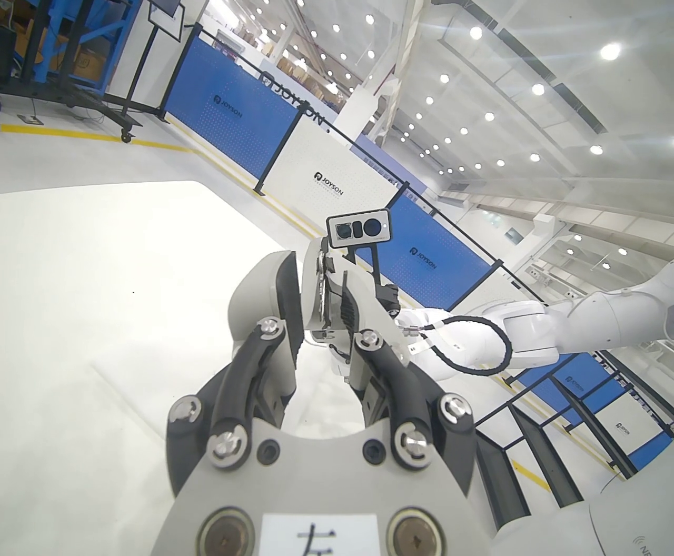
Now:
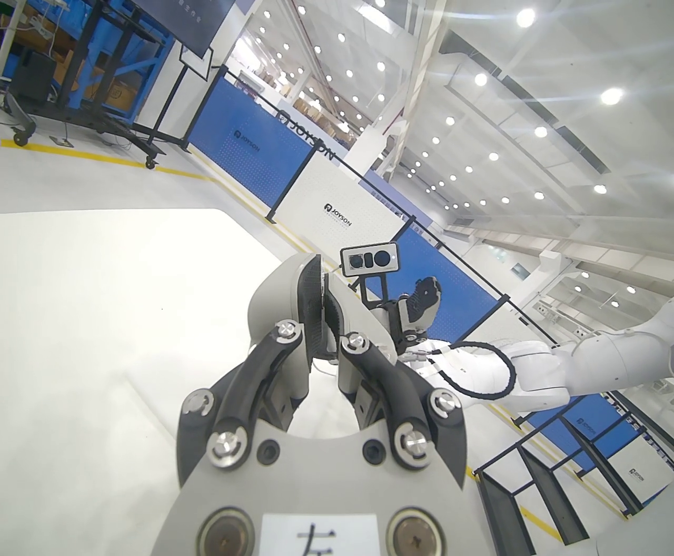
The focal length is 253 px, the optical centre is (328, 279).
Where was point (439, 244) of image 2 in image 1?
[433, 211]
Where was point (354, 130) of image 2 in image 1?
[343, 91]
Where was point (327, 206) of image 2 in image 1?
[317, 175]
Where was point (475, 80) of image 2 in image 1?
[470, 34]
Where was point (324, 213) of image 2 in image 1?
[314, 182]
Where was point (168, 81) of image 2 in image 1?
[138, 45]
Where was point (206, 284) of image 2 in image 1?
[183, 262]
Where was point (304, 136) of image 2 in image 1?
[290, 99]
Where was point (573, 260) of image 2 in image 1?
[567, 223]
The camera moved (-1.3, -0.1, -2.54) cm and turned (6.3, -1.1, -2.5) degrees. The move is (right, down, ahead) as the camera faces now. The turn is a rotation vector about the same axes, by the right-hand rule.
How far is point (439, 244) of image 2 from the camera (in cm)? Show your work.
Same point in image 1: (433, 211)
Lens distortion: small
Corrected for the turn = (433, 211) rotated by (-6.3, 1.1, 2.5) degrees = (439, 244)
Shift in x = 439 - 439 = 0 px, too small to triangulate
Depth by eye ≈ 307.1 cm
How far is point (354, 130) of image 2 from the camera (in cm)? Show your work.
Same point in image 1: (343, 91)
Lens distortion: small
Corrected for the turn = (343, 91) rotated by (-6.3, 1.1, 2.5) degrees = (354, 132)
Shift in y = 132 - 130 = 2 px, too small to triangulate
Depth by eye ≈ 601.5 cm
